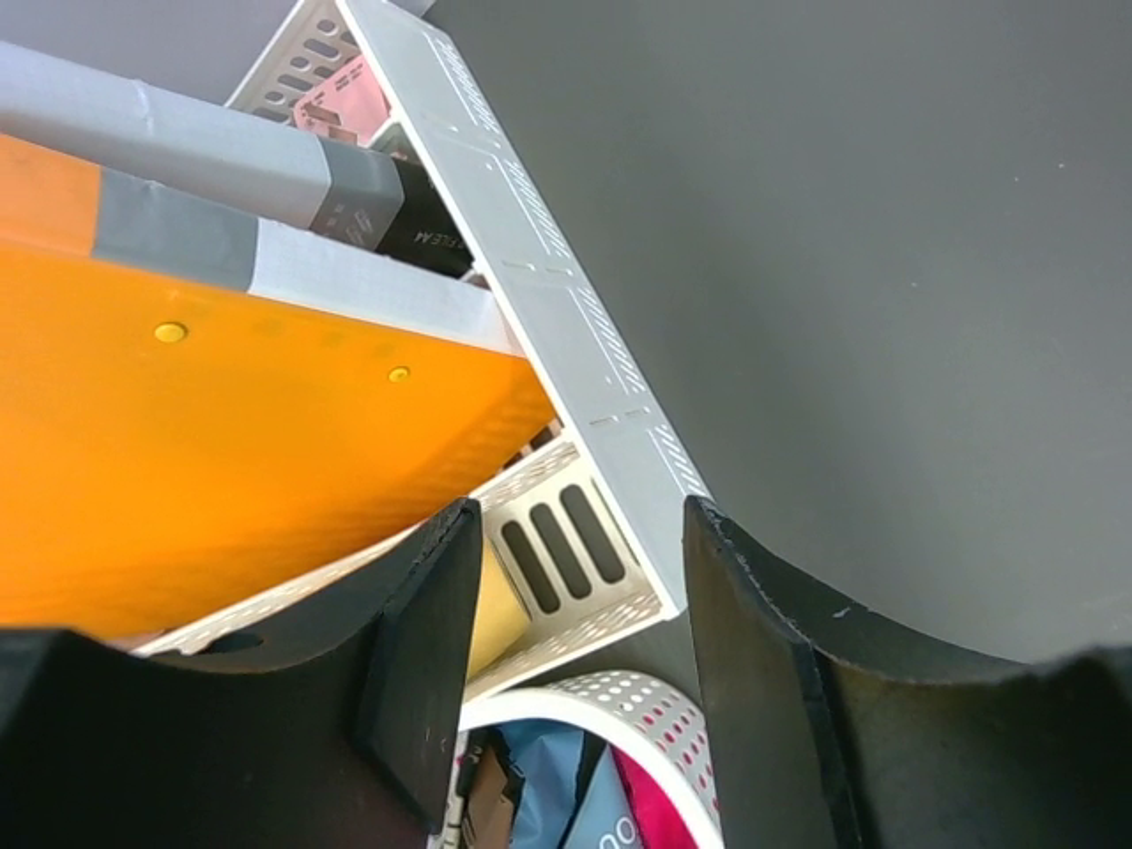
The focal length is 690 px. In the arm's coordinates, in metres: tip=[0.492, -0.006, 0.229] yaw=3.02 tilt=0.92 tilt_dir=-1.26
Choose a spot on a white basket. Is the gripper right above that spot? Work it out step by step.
White basket: at (662, 708)
Where the gripper would land: (795, 440)
Error right in the picture ~ -0.055 m
Error up in the picture ~ -0.131 m
Picture right, in the arm's axes = (cos(yaw), sin(yaw)) = (cos(3.02), sin(3.02)) = (-0.993, 0.121)
Picture up, in the arm's axes = (-sin(yaw), cos(yaw)) = (-0.121, -0.993)
Move = error right * picture right + error up * picture up = -0.055 * (-0.993, 0.121) + (-0.131) * (-0.121, -0.993) = (0.070, 0.123) m
New position = tip + move = (0.492, -0.006) + (0.070, 0.123) = (0.562, 0.117) m
Distance to move = sqrt(0.070**2 + 0.123**2) = 0.142 m
Lined up (within 0.02 m)? 0.142 >= 0.02, so no
